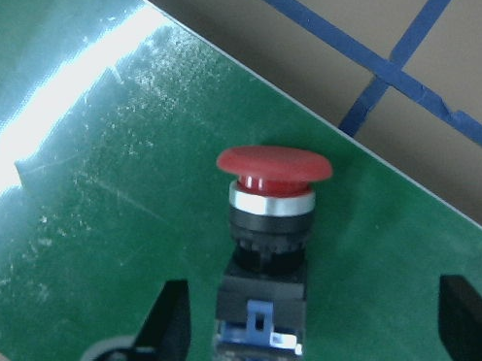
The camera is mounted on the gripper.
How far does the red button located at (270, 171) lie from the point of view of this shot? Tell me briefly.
The red button located at (270, 171) is at a depth of 156 mm.

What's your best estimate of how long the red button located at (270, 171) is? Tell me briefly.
The estimate for the length of the red button located at (270, 171) is 41 mm.

